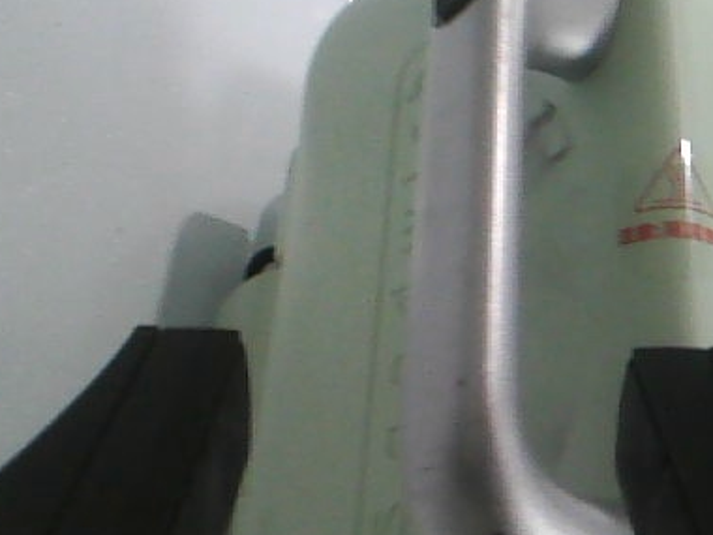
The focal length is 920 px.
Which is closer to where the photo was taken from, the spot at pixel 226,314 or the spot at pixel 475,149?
spot at pixel 475,149
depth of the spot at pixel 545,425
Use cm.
18.0
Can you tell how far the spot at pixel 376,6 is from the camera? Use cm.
30.1
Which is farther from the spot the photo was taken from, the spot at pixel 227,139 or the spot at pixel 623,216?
spot at pixel 227,139
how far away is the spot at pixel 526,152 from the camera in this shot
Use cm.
20.8
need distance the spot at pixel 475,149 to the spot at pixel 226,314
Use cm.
22.2
